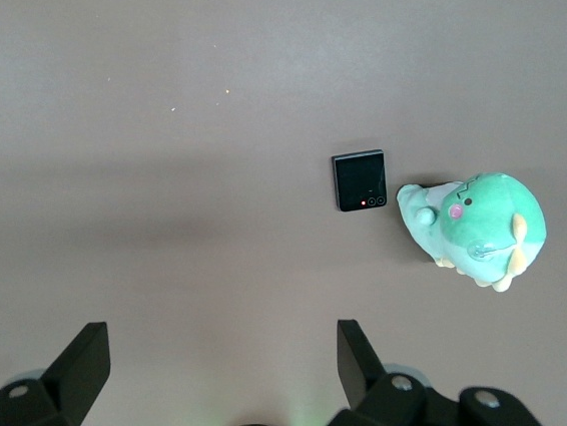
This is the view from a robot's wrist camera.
> How far are the tips of the gripper jaws from the green plush toy?
[A] 36.6cm [B] 80.2cm
A
